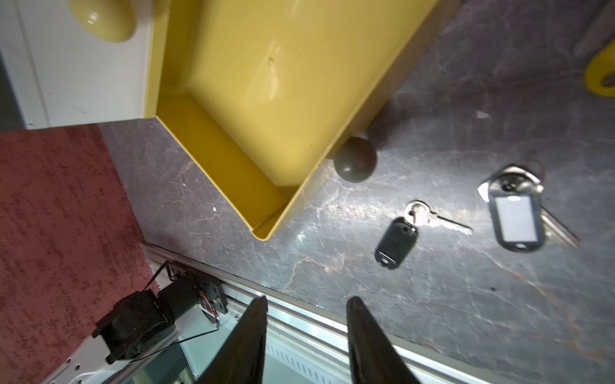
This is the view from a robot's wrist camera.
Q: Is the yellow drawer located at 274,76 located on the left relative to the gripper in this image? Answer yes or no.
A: yes
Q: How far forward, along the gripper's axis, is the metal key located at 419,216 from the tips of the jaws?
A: 2.9 in
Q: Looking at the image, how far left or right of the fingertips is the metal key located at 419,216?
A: 3.4 in to the right
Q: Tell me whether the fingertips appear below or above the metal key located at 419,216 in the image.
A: below
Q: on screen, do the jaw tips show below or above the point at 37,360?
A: above
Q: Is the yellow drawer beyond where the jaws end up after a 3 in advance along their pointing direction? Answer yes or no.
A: yes
